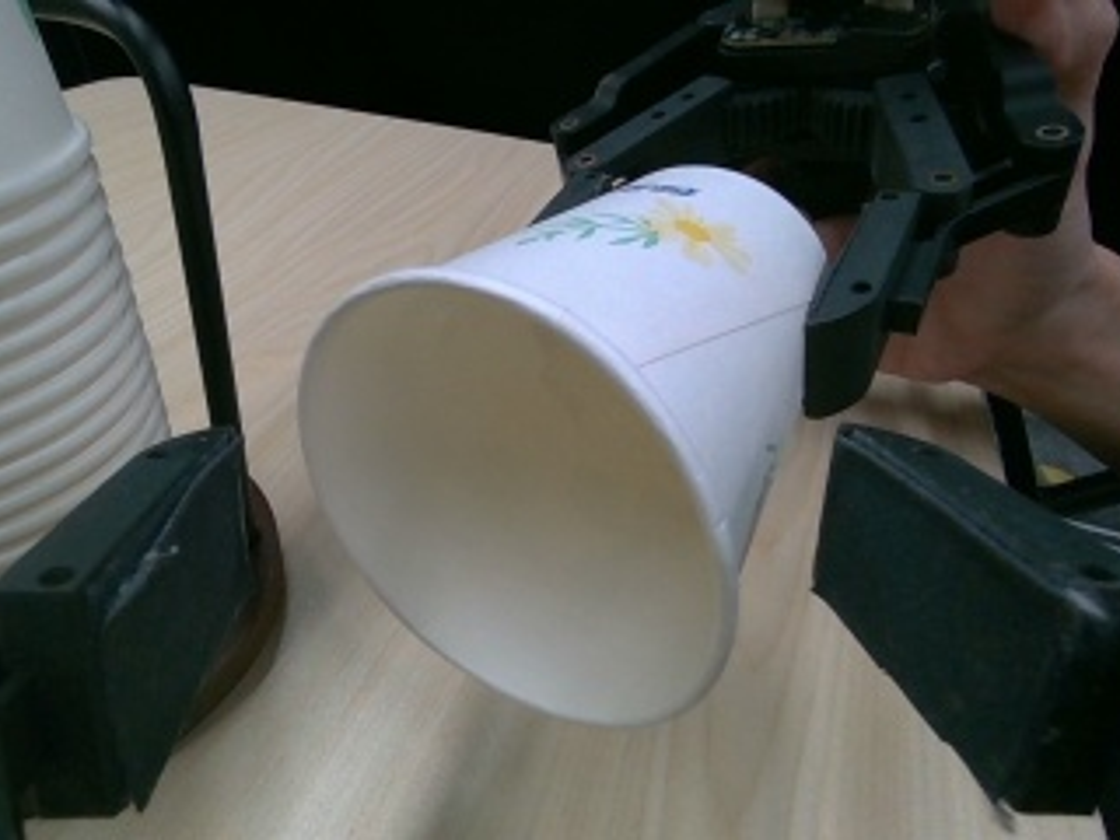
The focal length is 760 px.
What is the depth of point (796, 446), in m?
0.251
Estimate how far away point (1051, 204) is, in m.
0.143
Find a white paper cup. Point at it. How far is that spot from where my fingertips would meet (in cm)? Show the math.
Where the fingertips would meet: pixel (523, 471), depth ≈ 11.4 cm
White paper cup: pixel (547, 386), depth ≈ 9.3 cm
Forward = object depth - fingertip depth = 9.3 - 11.4 = -2.1 cm
Right of the fingertips ≈ 0.1 cm
Down from the fingertips ≈ -1.2 cm
Straight-line distance = sqrt(forward^2 + right^2 + down^2) = sqrt((-2.1)^2 + 0.1^2 + (-1.2)^2) = 2.4 cm
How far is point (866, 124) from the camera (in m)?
0.174
